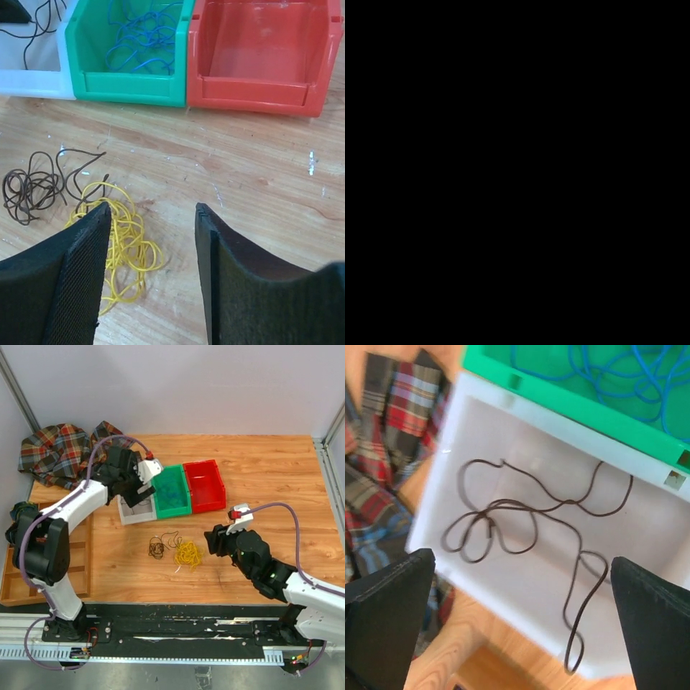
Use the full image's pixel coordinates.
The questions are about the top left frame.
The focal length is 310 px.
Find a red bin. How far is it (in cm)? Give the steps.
Pixel: (256, 90)
Endpoints: (187, 56), (335, 58)
Size in pixels = √((335 - 187)² + (58 - 56)²) = 148 px
Real size ≈ 11.9 cm
Distance = focal length × real size / size in pixels = 310 × 11.9 / 148 = 24.9 cm
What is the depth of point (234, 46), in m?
0.35
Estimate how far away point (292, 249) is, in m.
0.25
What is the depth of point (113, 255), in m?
0.27
